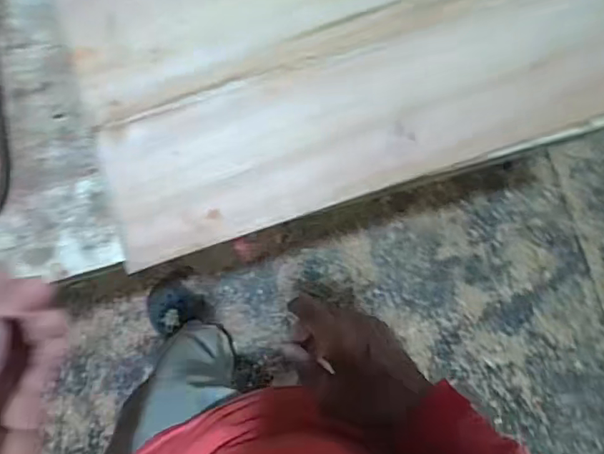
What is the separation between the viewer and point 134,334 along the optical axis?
138.0 cm

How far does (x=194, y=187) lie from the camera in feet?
1.80

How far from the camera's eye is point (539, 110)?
0.58 metres

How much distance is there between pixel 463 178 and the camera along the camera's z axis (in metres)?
1.45

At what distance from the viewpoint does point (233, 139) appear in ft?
1.83

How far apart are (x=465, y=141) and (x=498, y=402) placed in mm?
1050

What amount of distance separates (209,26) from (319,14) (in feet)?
0.42

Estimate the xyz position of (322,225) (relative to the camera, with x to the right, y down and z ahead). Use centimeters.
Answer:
(5.5, -0.7, 141.7)

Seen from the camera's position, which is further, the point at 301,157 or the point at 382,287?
the point at 382,287

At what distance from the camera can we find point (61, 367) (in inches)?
54.01

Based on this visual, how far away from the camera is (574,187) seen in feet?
4.87

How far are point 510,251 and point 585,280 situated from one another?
0.730 feet

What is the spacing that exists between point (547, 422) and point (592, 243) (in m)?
0.50

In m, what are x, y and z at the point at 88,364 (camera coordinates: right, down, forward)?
(-0.560, 0.357, 1.383)

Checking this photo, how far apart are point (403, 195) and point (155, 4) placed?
980 millimetres

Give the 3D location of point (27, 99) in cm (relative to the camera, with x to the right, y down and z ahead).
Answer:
(-30.3, -14.1, 56.8)

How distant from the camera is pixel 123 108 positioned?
21.41 inches

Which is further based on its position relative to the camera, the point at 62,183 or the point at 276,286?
the point at 276,286

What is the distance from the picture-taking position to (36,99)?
0.57m

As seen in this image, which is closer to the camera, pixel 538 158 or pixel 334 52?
pixel 334 52

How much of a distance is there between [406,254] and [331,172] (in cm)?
91.9
